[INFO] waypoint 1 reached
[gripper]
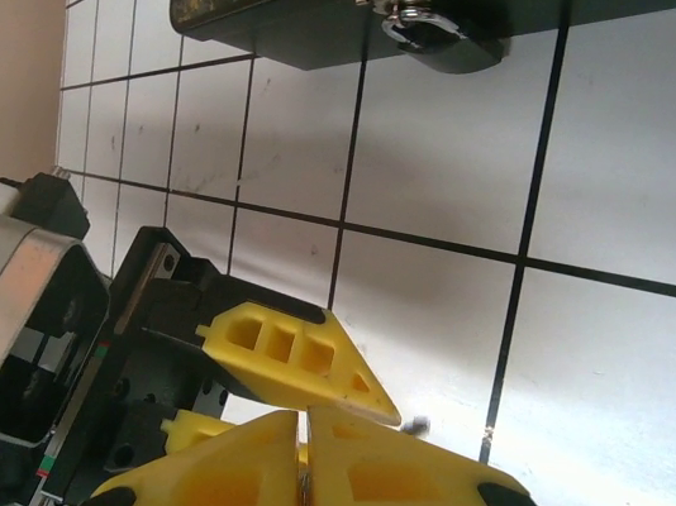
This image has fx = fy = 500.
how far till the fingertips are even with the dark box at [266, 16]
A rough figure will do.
Roughly 0.16 metres ahead of the tips.
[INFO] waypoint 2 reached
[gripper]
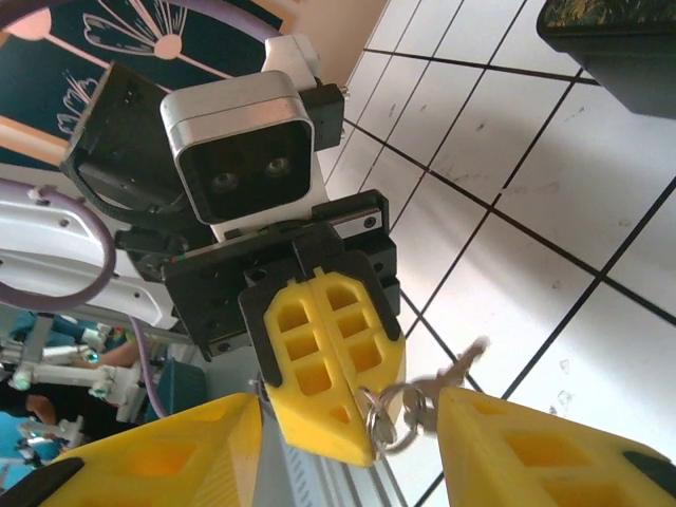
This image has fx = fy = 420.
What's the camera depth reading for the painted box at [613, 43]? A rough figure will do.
Maybe 0.17 metres.
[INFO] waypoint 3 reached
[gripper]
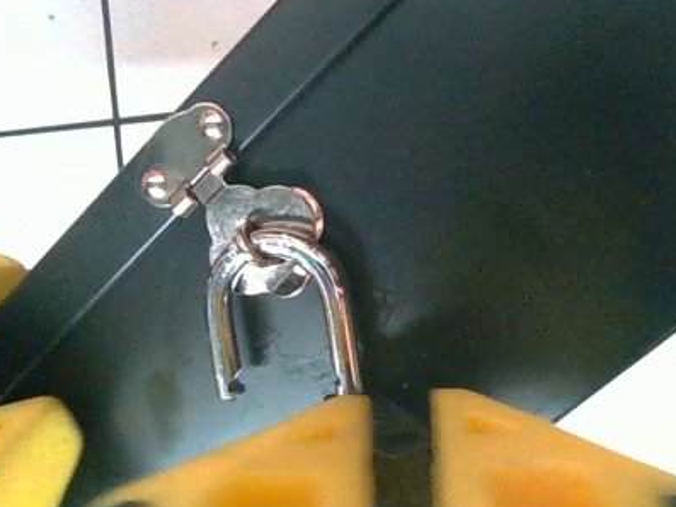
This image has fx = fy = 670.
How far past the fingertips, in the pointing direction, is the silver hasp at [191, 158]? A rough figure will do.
Around 0.04 metres to go.
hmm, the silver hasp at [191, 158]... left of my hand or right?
Should be left.
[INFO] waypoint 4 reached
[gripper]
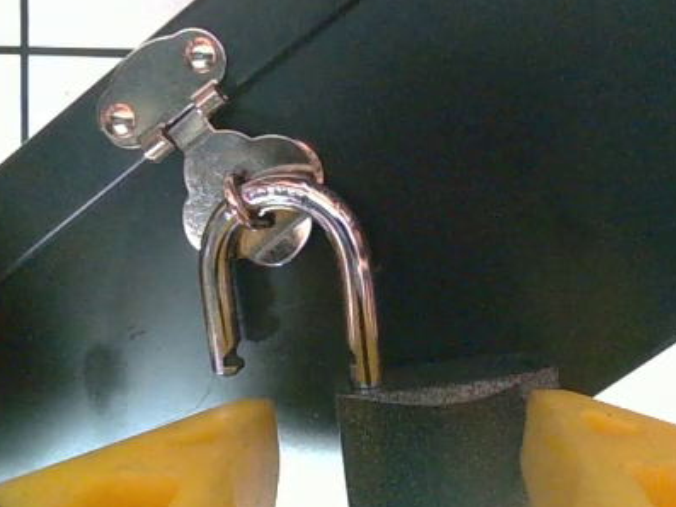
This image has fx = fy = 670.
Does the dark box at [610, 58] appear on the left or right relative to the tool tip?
Easy: right.
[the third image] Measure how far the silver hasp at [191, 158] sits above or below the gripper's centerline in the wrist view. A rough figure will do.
Looks like 0.02 metres up.
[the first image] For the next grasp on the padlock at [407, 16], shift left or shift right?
For the padlock at [407, 16], it's right.
